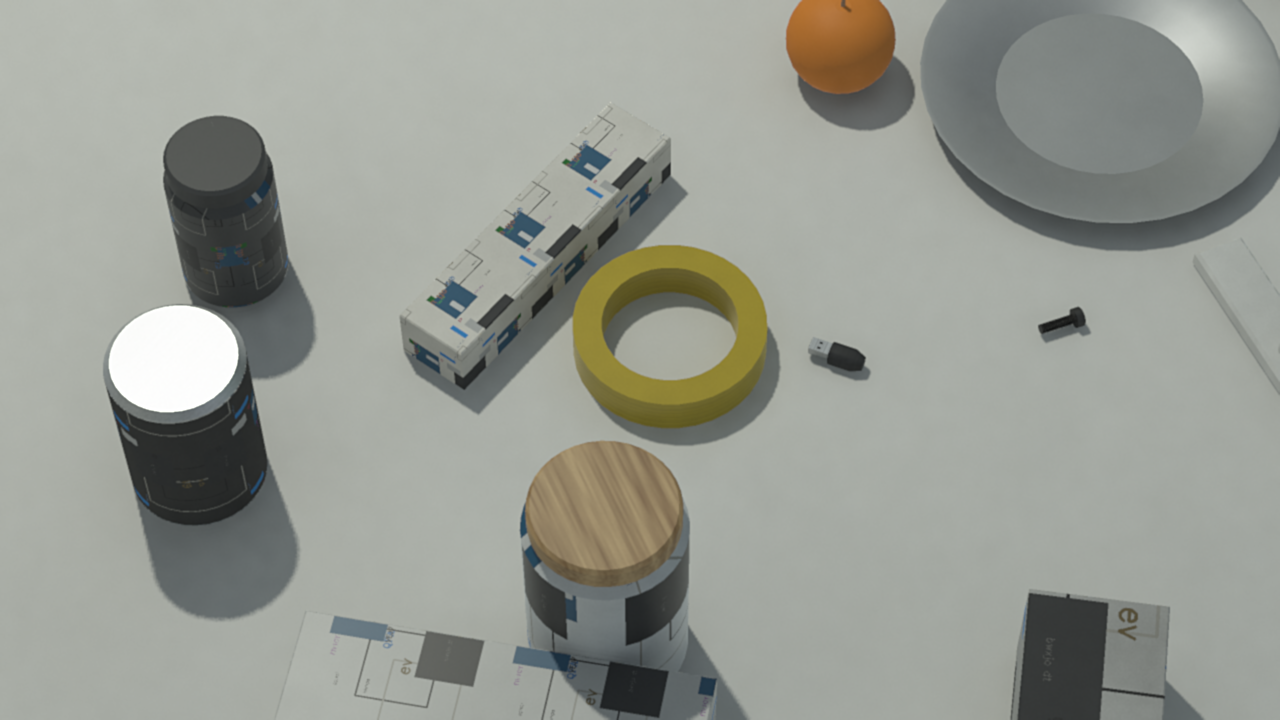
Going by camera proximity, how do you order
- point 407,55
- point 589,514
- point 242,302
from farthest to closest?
point 407,55, point 242,302, point 589,514

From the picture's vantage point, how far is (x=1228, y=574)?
1601mm

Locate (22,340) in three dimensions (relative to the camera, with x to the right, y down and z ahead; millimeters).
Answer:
(-347, -11, 1690)

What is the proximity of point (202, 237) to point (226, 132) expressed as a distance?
59 millimetres

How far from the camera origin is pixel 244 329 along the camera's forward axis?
169.3 centimetres

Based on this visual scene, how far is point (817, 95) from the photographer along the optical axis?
1787 mm

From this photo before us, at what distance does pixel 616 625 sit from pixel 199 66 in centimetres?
51.1

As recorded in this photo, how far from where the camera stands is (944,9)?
1.80 metres

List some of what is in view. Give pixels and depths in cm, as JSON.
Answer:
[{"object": "plate", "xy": [1104, 101], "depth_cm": 177.8}, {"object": "box", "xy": [535, 245], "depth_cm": 168.1}]

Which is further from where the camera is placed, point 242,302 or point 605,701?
point 242,302

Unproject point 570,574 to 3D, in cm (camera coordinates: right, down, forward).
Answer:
(-3.4, 10.3, 145.2)

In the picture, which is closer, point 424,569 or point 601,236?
point 424,569

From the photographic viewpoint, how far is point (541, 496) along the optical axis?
146.8cm

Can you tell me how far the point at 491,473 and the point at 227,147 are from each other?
0.746ft

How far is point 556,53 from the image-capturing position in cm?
180.6

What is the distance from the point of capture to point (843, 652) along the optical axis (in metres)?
1.57

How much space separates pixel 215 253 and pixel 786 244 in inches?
12.81

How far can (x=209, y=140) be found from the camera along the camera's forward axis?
5.355 feet
